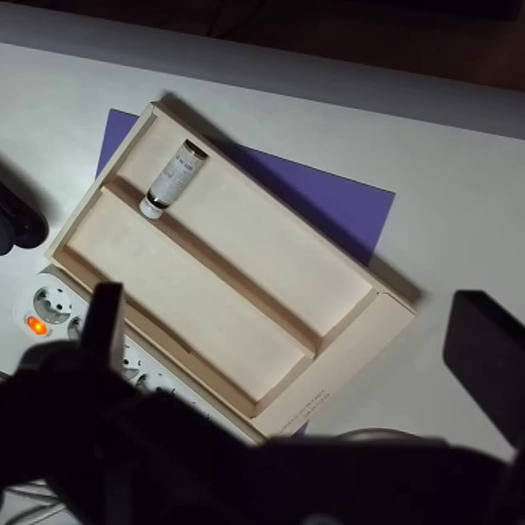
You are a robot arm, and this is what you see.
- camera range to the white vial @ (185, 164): 51.1 centimeters
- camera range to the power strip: 58.8 centimeters
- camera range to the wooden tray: 54.4 centimeters
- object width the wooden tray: 18.3 centimeters
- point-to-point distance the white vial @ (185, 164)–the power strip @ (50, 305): 19.9 centimeters
